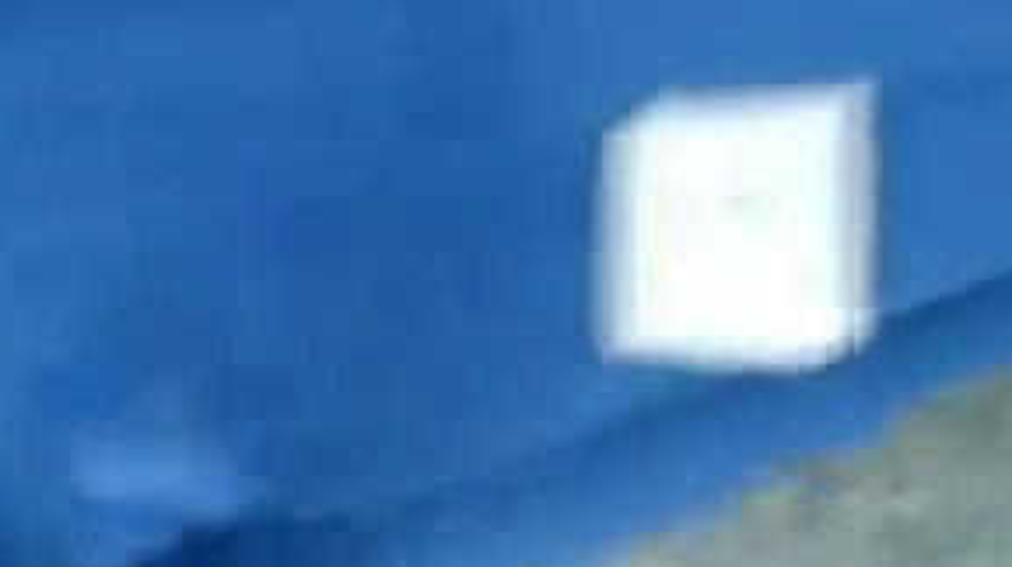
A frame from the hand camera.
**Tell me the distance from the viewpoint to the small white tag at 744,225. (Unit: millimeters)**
Roughly 120 millimeters

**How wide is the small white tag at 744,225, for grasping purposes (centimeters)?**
Roughly 2.2 centimeters

